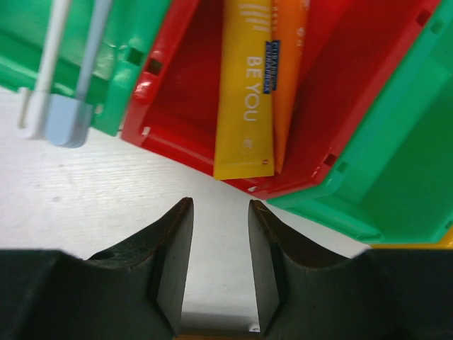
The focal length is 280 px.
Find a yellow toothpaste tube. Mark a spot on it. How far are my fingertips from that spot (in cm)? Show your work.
Where the fingertips would meet: pixel (219, 204), depth: about 14.9 cm
Yellow toothpaste tube: pixel (244, 148), depth: about 18.9 cm
Ahead = object depth - fingertip depth = 18.9 - 14.9 = 4.0 cm
Right of the fingertips: about 1.6 cm
Down from the fingertips: about -3.3 cm
Straight-line distance = sqrt(ahead^2 + right^2 + down^2) = sqrt(4.0^2 + 1.6^2 + (-3.3)^2) = 5.4 cm
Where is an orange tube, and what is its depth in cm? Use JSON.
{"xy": [290, 13], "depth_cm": 17.3}
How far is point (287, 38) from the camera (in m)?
0.178
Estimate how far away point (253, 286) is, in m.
0.301
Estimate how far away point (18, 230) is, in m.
0.230
